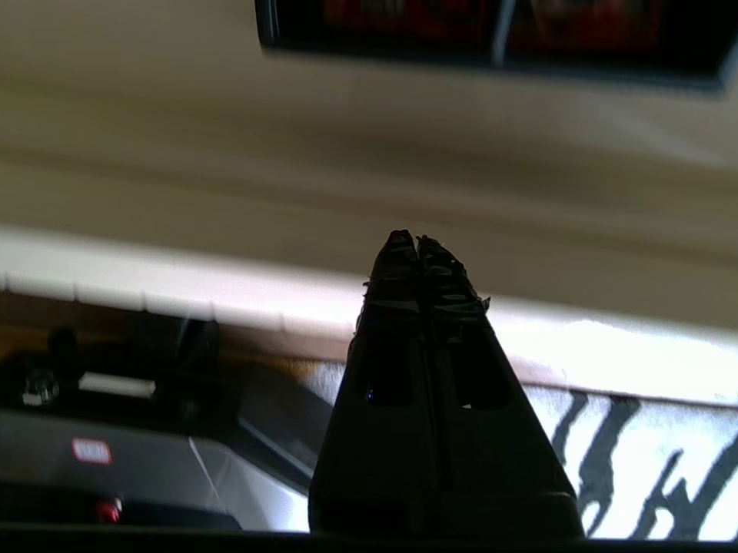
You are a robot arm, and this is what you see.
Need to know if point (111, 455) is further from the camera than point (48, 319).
no
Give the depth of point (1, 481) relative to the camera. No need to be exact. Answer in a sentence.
Its depth is about 433 millimetres.
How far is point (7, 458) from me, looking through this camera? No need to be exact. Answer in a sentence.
It's about 429 millimetres away.
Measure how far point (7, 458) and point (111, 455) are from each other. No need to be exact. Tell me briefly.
Looks like 95 millimetres.
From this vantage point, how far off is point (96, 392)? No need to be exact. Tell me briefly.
Depth: 457 millimetres.
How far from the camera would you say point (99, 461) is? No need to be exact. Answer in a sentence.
I'd estimate 426 millimetres.
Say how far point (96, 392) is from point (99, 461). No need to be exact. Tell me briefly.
Looks like 65 millimetres.
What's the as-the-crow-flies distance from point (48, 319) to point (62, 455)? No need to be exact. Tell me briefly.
About 215 millimetres, straight-line.
